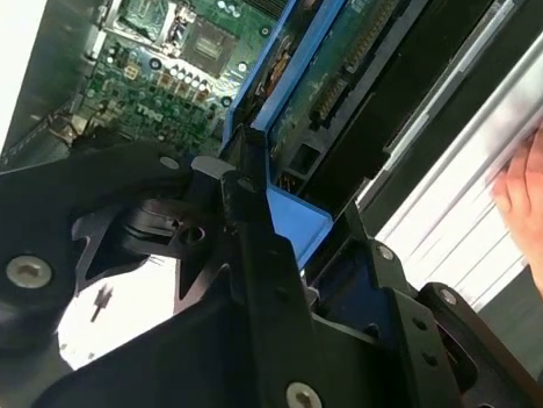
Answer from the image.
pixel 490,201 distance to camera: 52.5 cm
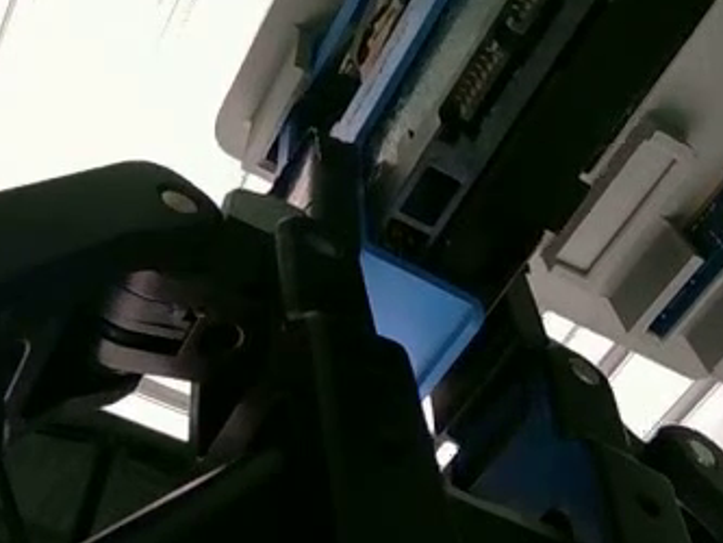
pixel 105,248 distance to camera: 9.4 cm
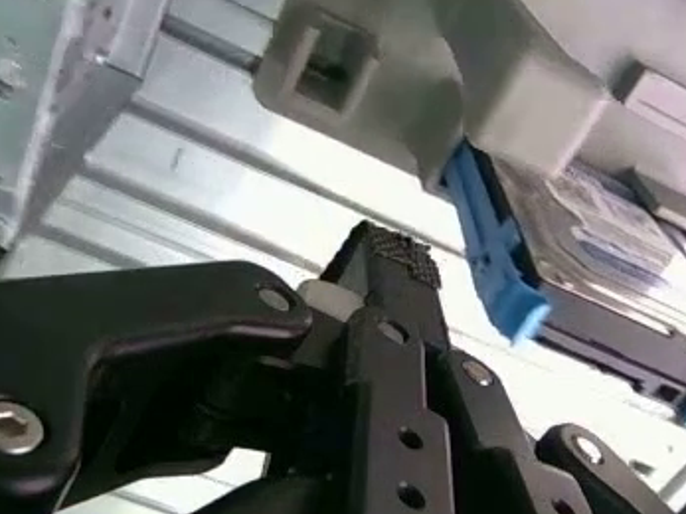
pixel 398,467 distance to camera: 8.6 cm
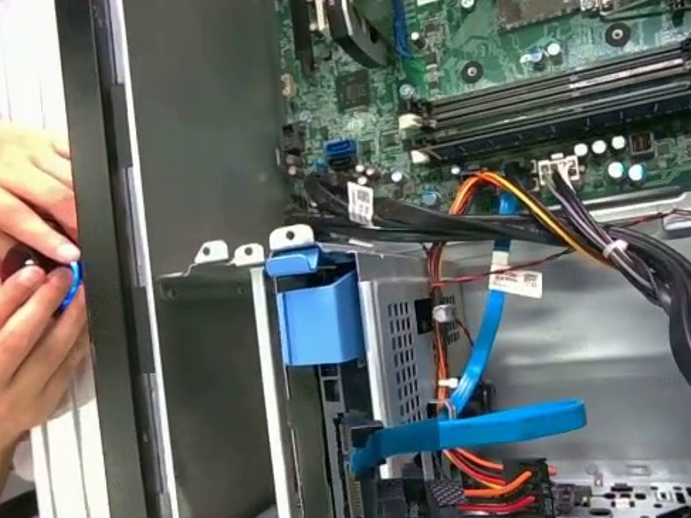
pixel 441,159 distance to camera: 30.8 cm
